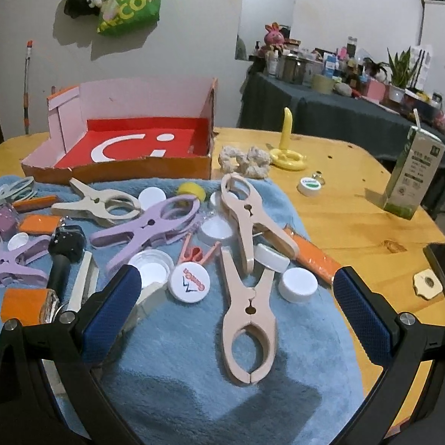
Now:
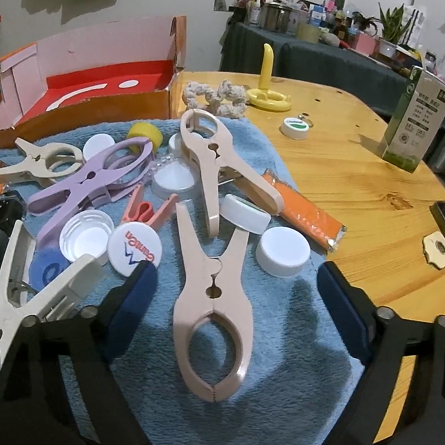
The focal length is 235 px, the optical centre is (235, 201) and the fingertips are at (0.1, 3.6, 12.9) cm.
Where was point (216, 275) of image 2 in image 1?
[252, 299]
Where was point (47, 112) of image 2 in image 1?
[102, 160]
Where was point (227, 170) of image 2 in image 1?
[258, 225]
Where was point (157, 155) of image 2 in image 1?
[201, 209]
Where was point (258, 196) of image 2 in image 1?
[281, 245]
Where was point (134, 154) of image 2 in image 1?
[183, 207]
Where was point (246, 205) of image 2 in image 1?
[272, 251]
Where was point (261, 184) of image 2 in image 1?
[283, 236]
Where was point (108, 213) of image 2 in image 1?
[167, 253]
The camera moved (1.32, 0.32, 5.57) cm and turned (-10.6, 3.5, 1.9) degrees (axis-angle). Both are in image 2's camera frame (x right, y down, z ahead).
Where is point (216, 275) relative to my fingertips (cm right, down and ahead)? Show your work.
Same point in image 1: (252, 299)
Lens distortion: too large to triangulate
Estimated depth ~ 11.3 cm
Right of the camera ~ -1.0 cm
Down from the camera ~ 3.7 cm
Offset = (right, down, depth) - fingertips = (-1.0, 3.7, 11.3) - (0.1, 3.6, 12.9) = (-1.1, 0.1, -1.6) cm
Between the fingers? yes
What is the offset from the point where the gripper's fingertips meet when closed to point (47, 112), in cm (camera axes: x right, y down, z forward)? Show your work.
Same point in image 1: (102, 160)
Lens distortion: too large to triangulate
Estimated depth ~ 15.3 cm
Right of the camera ~ -17.4 cm
Down from the camera ~ -8.2 cm
Offset = (right, down, depth) - fingertips = (-17.4, -8.2, 15.3) - (0.1, 3.6, 12.9) = (-17.5, -11.8, 2.4) cm
Between the fingers? no
